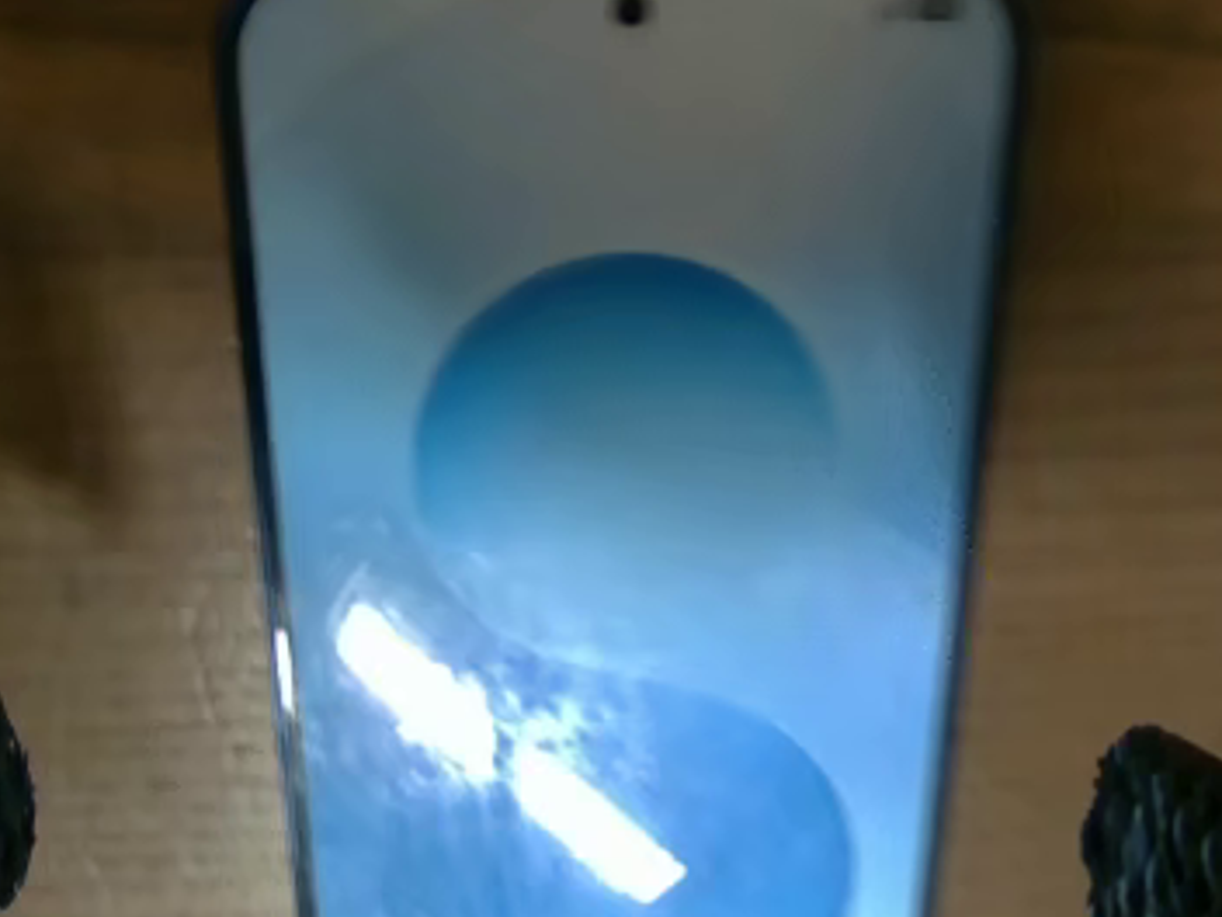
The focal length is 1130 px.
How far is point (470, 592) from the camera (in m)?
0.121
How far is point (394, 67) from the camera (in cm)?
10.7
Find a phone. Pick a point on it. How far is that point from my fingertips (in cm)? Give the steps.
Where the fingertips would meet: pixel (545, 800), depth ~ 9.5 cm
Phone: pixel (623, 171), depth ~ 11.0 cm
Forward = object depth - fingertip depth = 11.0 - 9.5 = 1.5 cm
Right of the fingertips ~ 0.7 cm
Down from the fingertips ~ -5.6 cm
Total distance = sqrt(forward**2 + right**2 + down**2) = sqrt(1.5**2 + 0.7**2 + (-5.6)**2) = 5.8 cm
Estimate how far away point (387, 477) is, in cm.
11.7
